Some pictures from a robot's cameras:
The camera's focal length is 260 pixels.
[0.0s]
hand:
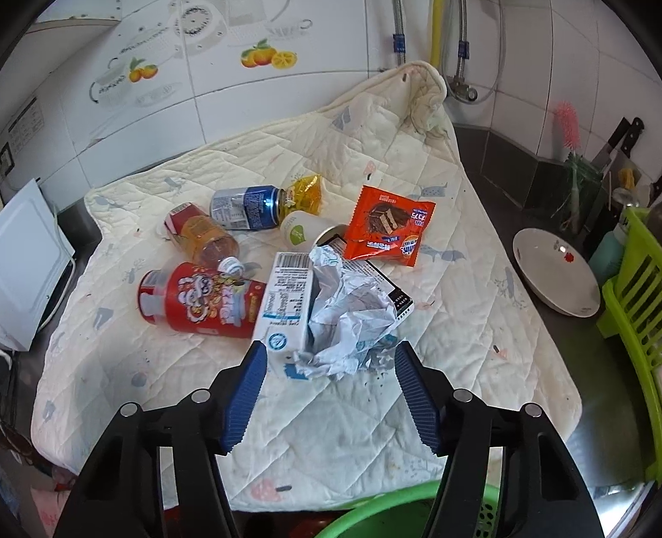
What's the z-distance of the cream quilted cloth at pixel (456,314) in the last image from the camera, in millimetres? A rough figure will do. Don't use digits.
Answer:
two hundred sixty-nine millimetres
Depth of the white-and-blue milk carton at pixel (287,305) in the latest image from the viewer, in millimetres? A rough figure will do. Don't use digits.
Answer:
two hundred fourteen millimetres
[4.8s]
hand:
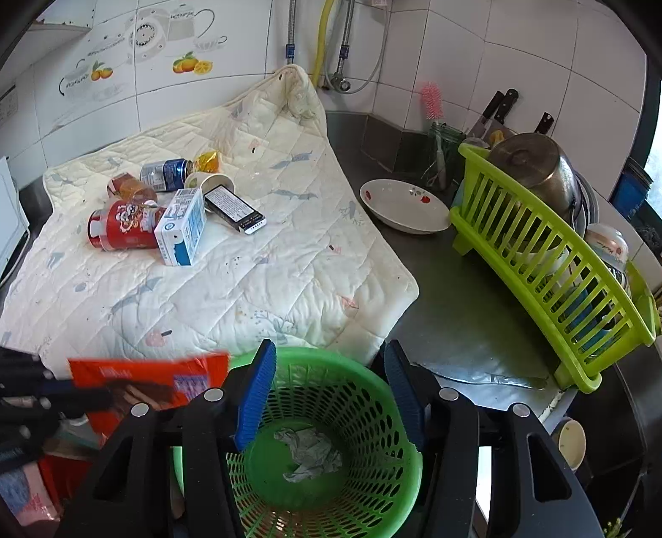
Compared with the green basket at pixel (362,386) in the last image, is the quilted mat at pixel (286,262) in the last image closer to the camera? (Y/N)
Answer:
N
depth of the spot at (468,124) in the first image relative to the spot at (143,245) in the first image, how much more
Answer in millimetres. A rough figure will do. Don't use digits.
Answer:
eighty-one millimetres
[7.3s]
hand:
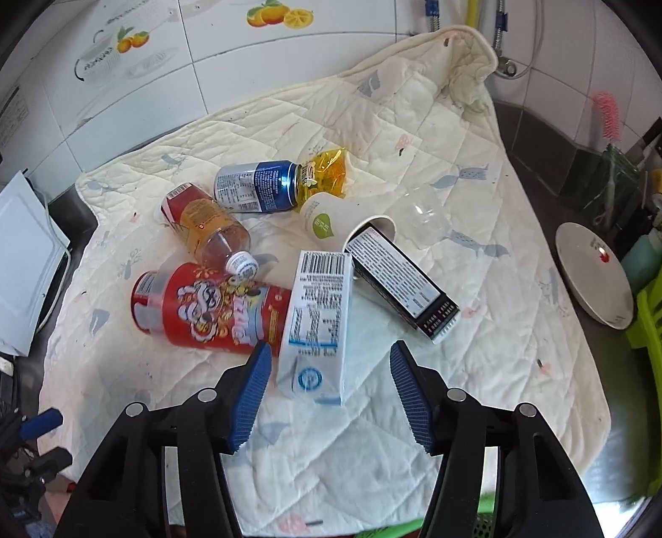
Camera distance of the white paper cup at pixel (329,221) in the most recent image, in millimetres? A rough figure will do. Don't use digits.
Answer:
two hundred thirty-four millimetres
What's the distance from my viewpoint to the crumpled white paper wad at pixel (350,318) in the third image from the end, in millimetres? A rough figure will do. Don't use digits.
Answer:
two hundred twenty millimetres
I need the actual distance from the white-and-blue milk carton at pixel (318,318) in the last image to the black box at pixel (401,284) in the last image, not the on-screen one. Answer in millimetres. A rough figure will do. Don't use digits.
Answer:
ninety-six millimetres
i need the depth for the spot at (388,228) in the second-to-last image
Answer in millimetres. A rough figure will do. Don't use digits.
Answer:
four hundred fifty millimetres
